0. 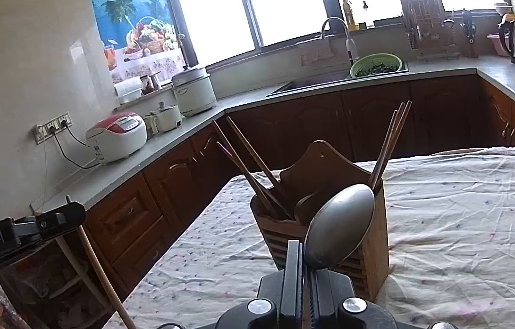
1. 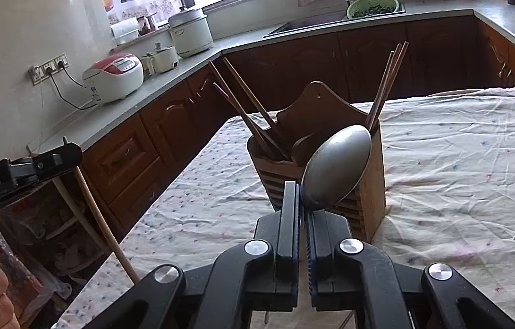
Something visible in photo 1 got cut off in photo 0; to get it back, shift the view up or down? down
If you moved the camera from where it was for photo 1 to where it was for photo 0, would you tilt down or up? up
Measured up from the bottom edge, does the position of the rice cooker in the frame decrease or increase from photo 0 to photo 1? increase
